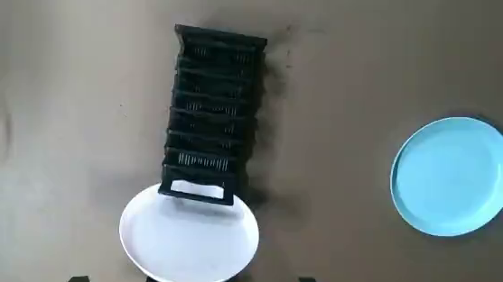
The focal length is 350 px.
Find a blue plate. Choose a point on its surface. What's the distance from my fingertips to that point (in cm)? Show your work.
Where the fingertips would meet: pixel (196, 280), depth ≈ 15.6 cm
Blue plate: pixel (447, 168), depth ≈ 53.5 cm
Ahead = object depth - fingertip depth = 53.5 - 15.6 = 37.9 cm
Right of the fingertips ≈ 36.7 cm
Down from the fingertips ≈ -4.0 cm
Distance = √(ahead² + right² + down²) = √(37.9² + 36.7² + (-4.0)²) = 52.9 cm
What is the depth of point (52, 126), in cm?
54.7
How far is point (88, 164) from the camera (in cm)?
55.5
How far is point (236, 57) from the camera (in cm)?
49.4
